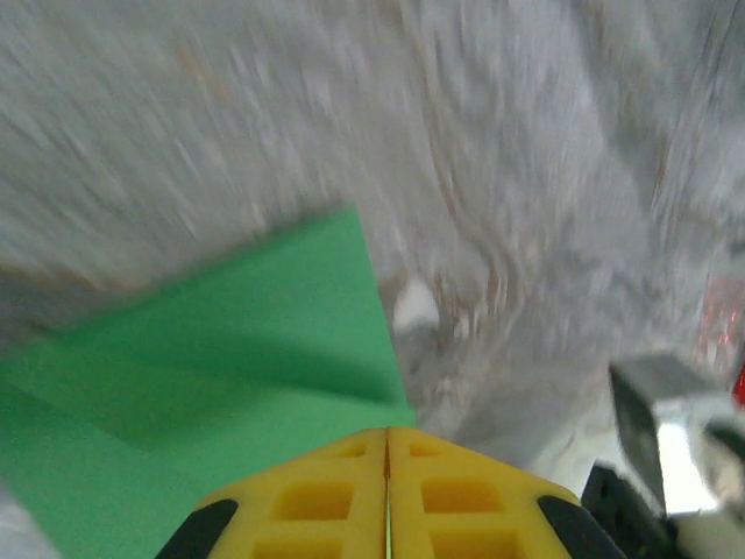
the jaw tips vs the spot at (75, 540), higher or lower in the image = Higher.
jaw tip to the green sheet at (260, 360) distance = 0.05 m.
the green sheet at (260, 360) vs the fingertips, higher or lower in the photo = Higher.
